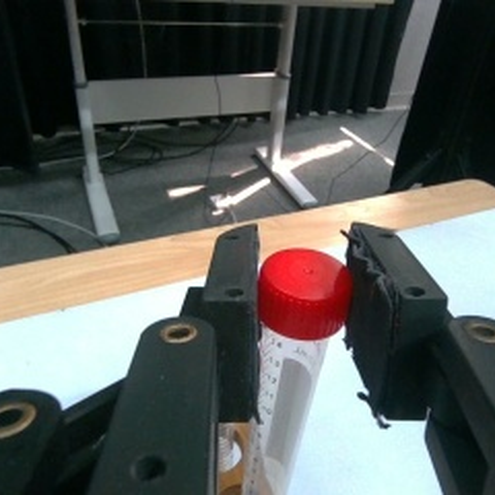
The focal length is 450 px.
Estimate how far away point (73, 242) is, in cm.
143.8
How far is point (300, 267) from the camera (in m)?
0.094
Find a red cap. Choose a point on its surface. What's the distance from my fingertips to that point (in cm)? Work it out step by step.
Where the fingertips would meet: pixel (300, 277), depth ≈ 11.4 cm
Red cap: pixel (306, 283), depth ≈ 9.0 cm
Forward = object depth - fingertip depth = 9.0 - 11.4 = -2.4 cm
Right of the fingertips ≈ -0.1 cm
Down from the fingertips ≈ 0.0 cm
Straight-line distance = √(forward² + right² + down²) = √((-2.4)² + (-0.1)² + 0.0²) = 2.4 cm
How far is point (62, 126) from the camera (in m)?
2.010
